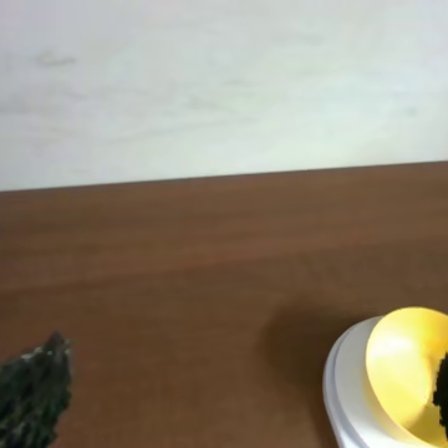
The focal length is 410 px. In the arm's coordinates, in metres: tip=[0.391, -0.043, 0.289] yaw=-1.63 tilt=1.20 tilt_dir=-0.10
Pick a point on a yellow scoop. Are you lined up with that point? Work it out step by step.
Yellow scoop: pixel (416, 334)
Where the gripper would land if lowered vertically: below the picture
Error right in the picture ≈ 0.175 m
Error up in the picture ≈ 0.142 m
Picture right, in the arm's axes = (cos(yaw), sin(yaw)) = (cos(-1.63), sin(-1.63)) = (-0.059, -0.998)
Picture up, in the arm's axes = (-sin(yaw), cos(yaw)) = (0.998, -0.059)
Move = error right · picture right + error up · picture up = 0.175 · (-0.059, -0.998) + 0.142 · (0.998, -0.059) = (0.131, -0.183) m
New position = tip + move = (0.391, -0.043) + (0.131, -0.183) = (0.522, -0.226) m
Length of the move = √(0.131² + (-0.183)²) = 0.225 m
Lined up (within 0.02 m)? 0.225 ≥ 0.02, so no
